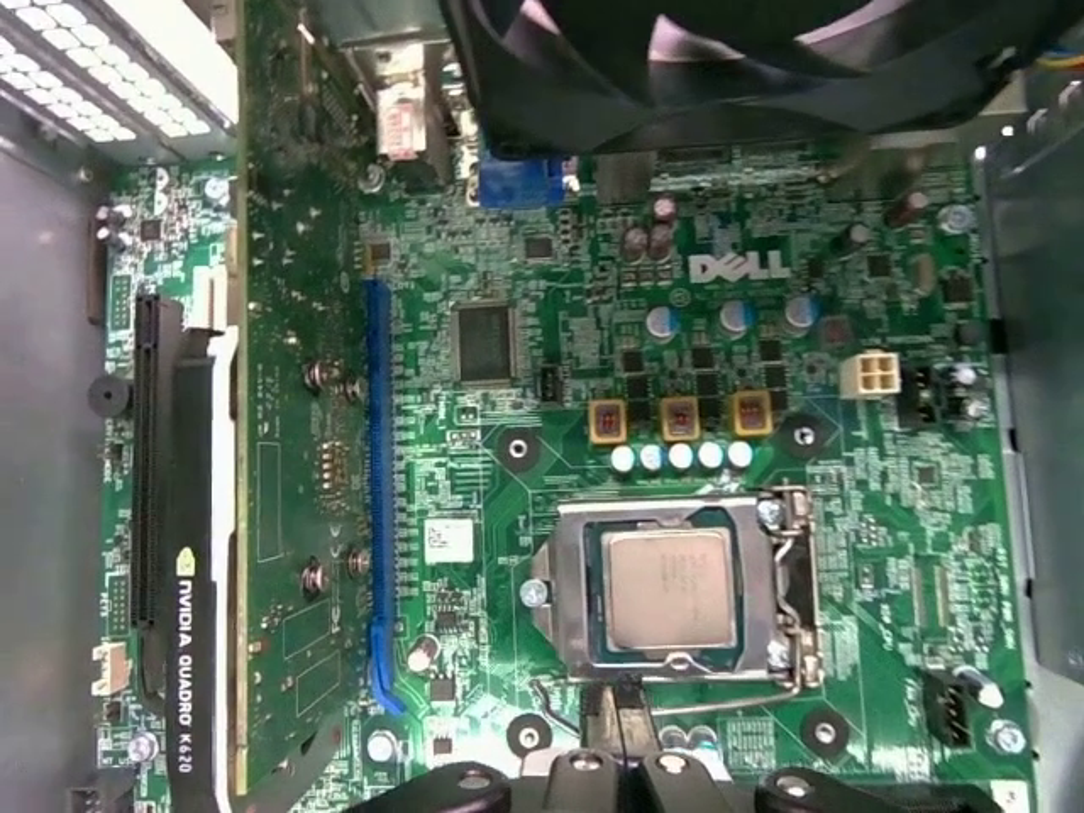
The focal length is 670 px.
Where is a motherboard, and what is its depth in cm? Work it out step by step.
Location: (668, 439)
Edges: (97, 407), (1000, 407)
Size in pixels = 1000 - 97 = 903 px
Real size: about 24.0 cm
Depth = focal length * real size / size in pixels = 670 * 24.0 / 903 = 17.8 cm
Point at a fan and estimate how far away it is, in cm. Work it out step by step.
Location: (569, 77)
Edges: (466, 78), (1006, 78)
Size in pixels = 1006 - 466 = 540 px
Real size: about 9.2 cm
Depth = focal length * real size / size in pixels = 670 * 9.2 / 540 = 11.4 cm
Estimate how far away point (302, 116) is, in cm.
13.9
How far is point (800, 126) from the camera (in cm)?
12.9
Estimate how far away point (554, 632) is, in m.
0.175
